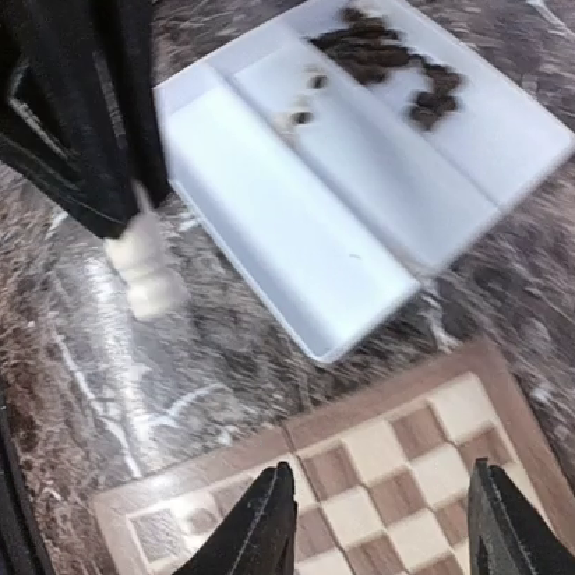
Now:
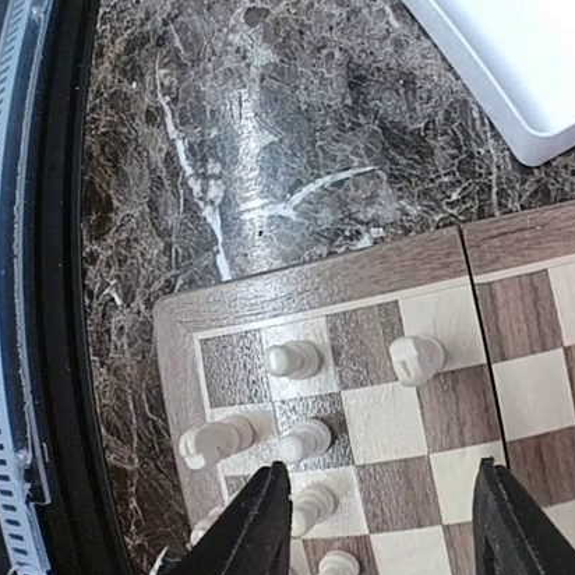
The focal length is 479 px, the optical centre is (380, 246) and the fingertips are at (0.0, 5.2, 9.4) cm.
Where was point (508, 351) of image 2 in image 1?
[328, 493]
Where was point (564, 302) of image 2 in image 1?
[358, 457]
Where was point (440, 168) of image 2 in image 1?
[264, 378]
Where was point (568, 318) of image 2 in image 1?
[363, 466]
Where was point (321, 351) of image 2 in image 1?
[212, 513]
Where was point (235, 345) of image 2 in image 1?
[154, 519]
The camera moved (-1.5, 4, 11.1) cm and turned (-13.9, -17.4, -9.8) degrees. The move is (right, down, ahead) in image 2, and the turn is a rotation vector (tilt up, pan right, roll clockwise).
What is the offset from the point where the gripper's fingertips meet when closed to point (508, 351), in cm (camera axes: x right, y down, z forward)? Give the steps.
Match in image 1: (328, 493)
Lens distortion: too large to triangulate
Depth by eye ~ 17.3 cm
Right of the camera ~ 4.8 cm
Down from the camera ~ 3.9 cm
Offset = (right, down, depth) - fingertips = (4.8, 3.9, 17.3) - (0.0, 5.2, 9.4) = (4.8, -1.3, 7.9) cm
Between the fingers? no
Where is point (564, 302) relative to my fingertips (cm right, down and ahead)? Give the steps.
Match in image 1: (358, 457)
Lens distortion: too large to triangulate
Depth by eye ~ 17.2 cm
Right of the camera ~ 7.0 cm
Down from the camera ~ 2.1 cm
Offset = (right, down, depth) - fingertips = (7.0, 2.1, 17.2) - (0.0, 5.2, 9.4) = (7.0, -3.1, 7.8) cm
Between the fingers? no
